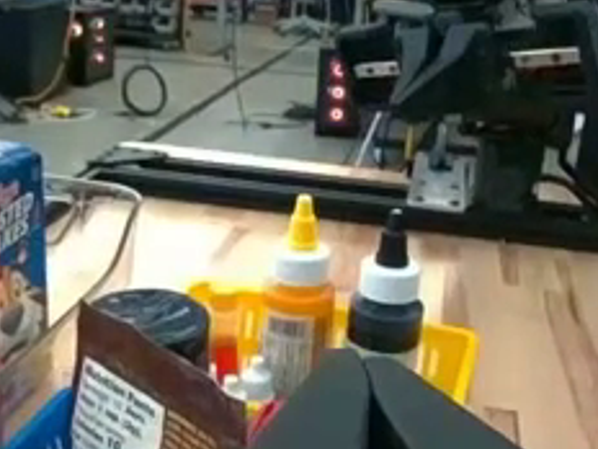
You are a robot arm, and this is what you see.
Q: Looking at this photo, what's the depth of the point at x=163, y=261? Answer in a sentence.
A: The camera is separated from the point at x=163, y=261 by 616 mm.
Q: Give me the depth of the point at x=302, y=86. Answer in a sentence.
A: In this image, the depth of the point at x=302, y=86 is roughly 5163 mm.
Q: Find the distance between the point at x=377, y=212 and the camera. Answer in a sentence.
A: The camera sees the point at x=377, y=212 at a depth of 729 mm.
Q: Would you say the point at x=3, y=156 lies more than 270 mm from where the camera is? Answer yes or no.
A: Yes
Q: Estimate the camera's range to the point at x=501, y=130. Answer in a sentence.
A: The picture puts the point at x=501, y=130 at a depth of 701 mm.
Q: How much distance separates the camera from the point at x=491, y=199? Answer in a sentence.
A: From the viewpoint of this photo, the point at x=491, y=199 is 719 mm away.
